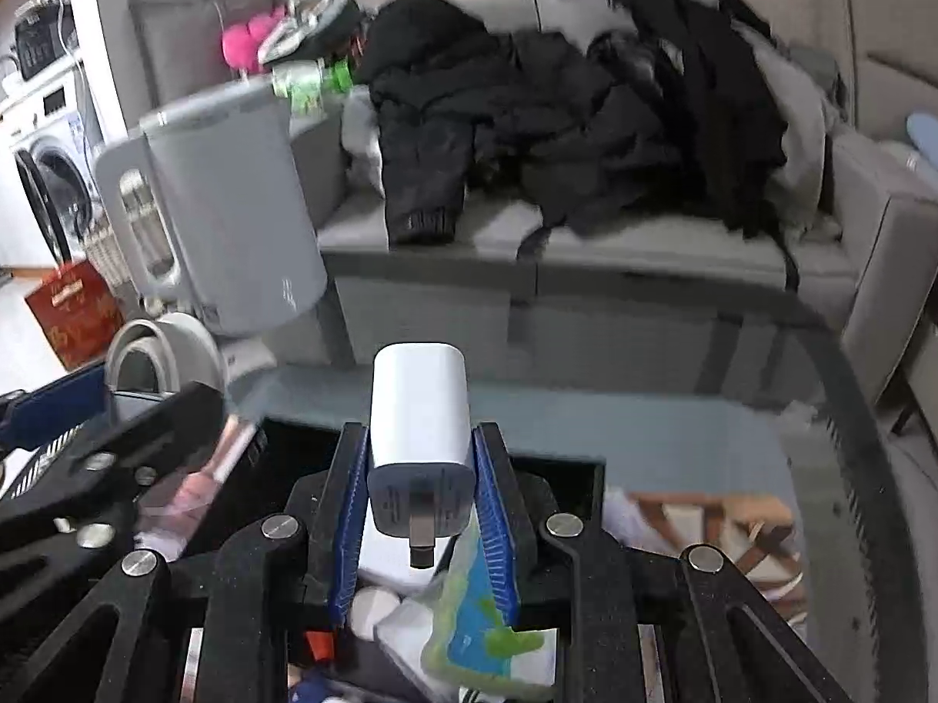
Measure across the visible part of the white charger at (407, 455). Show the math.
Real size ≈ 2.3 cm
Edge pixels: (371, 455), (471, 455)
Size in the image = 471 − 371 = 100 px
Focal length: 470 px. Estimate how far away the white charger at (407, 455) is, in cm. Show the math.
Distance = focal length × real size / size in the image = 470 × 2.3 / 100 = 10.8 cm
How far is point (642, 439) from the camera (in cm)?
36.3
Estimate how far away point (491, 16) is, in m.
1.034
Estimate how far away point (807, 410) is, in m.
0.269
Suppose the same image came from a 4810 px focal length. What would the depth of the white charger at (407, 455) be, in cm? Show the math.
Distance = focal length × real size / size in the image = 4810 × 2.3 / 100 = 110.6 cm
